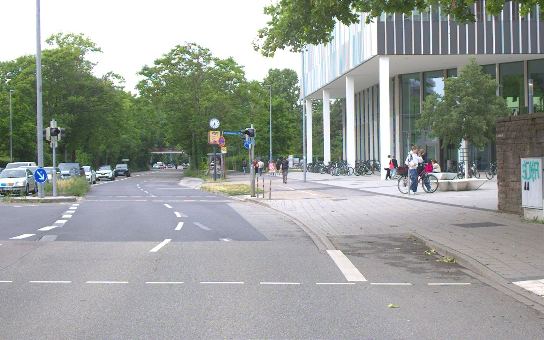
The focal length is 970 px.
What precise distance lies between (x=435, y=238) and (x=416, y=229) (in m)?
2.39

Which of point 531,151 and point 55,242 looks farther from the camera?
point 531,151

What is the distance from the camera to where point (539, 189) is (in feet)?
68.3

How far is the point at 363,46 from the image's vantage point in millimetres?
70319

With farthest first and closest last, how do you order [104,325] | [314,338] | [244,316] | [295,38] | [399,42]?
1. [399,42]
2. [295,38]
3. [244,316]
4. [104,325]
5. [314,338]

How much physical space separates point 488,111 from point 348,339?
41.4 meters

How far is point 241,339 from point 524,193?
1598 centimetres

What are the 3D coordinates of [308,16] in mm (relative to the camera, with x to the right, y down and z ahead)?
(744, -2901, 18863)

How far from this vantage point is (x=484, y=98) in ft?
158

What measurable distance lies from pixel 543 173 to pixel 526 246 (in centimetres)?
493

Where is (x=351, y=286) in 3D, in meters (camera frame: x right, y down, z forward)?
(1.00, 1.47, 11.96)

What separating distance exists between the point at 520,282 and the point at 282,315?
3917mm

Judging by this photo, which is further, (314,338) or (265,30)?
(265,30)

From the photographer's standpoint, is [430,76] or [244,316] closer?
[244,316]

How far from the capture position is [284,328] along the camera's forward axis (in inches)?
348

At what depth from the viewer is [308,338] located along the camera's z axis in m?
8.25

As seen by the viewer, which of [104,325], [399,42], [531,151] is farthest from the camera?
[399,42]

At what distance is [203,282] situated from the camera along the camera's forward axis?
12350mm

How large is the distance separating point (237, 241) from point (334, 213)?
993 centimetres

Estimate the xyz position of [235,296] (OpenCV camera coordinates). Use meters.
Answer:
(-0.39, 1.46, 10.97)

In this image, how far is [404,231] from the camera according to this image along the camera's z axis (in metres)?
20.0

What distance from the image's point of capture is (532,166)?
69.3 feet

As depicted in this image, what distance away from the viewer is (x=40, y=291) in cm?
1125
